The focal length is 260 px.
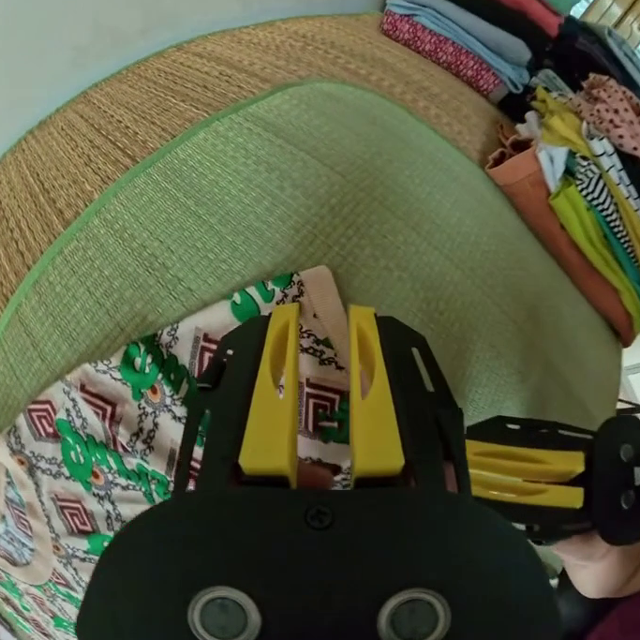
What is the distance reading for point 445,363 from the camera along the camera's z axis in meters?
0.198

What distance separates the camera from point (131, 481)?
12.4cm

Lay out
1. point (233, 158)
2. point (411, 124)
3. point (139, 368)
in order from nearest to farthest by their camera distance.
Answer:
point (139, 368)
point (233, 158)
point (411, 124)

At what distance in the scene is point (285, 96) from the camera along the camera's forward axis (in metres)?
0.235

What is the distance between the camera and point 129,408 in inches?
5.40

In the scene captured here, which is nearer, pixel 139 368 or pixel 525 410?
pixel 139 368

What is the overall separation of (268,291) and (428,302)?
128 mm

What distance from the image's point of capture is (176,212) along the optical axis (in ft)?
0.579

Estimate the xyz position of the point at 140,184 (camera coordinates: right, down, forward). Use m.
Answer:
(-0.152, -0.114, 0.174)

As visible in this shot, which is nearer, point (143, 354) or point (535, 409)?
point (143, 354)

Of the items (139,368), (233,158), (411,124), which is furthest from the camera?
(411,124)

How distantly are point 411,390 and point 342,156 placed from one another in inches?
9.09

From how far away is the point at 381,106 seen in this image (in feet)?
0.880

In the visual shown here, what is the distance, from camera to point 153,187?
176 millimetres

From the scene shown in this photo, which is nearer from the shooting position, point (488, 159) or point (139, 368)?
point (139, 368)

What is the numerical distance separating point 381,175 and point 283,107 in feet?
0.439

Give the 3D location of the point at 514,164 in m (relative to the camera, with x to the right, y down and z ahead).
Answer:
(0.235, -0.187, 0.233)

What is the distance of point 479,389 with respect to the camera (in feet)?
0.656

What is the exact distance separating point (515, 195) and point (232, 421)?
0.385 m

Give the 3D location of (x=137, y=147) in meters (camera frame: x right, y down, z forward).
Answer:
(-0.174, -0.164, 0.183)

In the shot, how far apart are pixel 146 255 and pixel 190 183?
0.234 feet

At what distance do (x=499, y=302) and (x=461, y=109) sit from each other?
365 mm

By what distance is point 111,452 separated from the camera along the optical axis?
0.126 m
